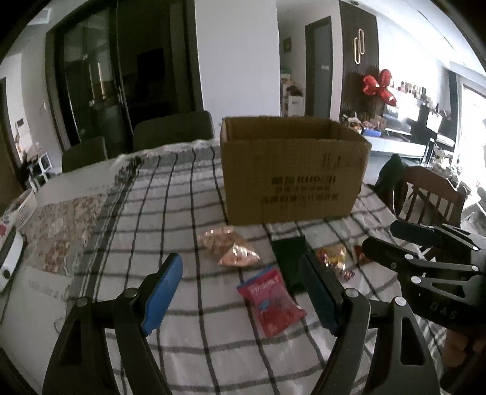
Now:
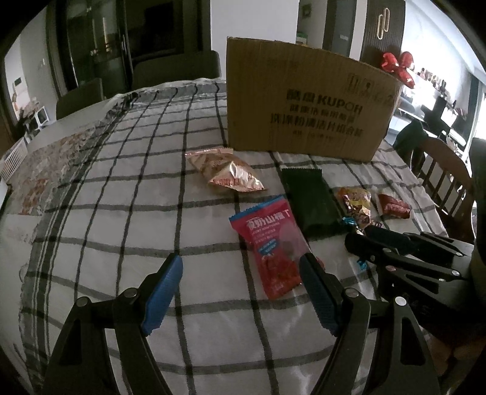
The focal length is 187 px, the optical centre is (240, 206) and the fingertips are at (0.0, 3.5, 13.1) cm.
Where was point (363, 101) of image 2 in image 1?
[336, 171]
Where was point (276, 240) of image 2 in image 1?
[269, 300]
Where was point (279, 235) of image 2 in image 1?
[271, 296]
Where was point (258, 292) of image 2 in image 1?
[260, 334]
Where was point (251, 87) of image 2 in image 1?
[242, 180]
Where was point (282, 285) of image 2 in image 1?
[276, 328]
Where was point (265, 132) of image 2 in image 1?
[257, 211]
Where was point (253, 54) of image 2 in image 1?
[242, 154]
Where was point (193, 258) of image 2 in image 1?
[213, 314]
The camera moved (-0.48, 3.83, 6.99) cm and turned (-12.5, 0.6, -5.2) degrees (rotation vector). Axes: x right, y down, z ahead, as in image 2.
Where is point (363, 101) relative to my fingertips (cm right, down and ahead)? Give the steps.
In image 1: (336, 171)
Lens distortion: too large to triangulate
Depth by eye: about 16.7 cm
Right of the camera: about 15.2 cm
Down from the camera: about -13.0 cm
Offset = (right, down, depth) - fingertips = (15.2, -13.0, 16.7) - (0.0, 3.5, 13.1) = (15.2, -16.5, 3.6) cm
Between the fingers? no
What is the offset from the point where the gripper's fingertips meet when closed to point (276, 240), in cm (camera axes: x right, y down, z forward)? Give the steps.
In image 1: (269, 300)
Lens distortion: too large to triangulate
Depth by eye: about 14.4 cm
Right of the camera = (x - centre x) * depth / focal length = (276 - 240) * 14.4 / 187 = 2.8 cm
Down from the camera = (y - centre y) * depth / focal length = (240 - 206) * 14.4 / 187 = 2.6 cm
Offset = (right, down, depth) - fingertips = (2.8, 2.6, 14.4) - (0.0, 3.5, 13.1) = (2.8, -0.9, 1.3) cm
Between the fingers? maybe
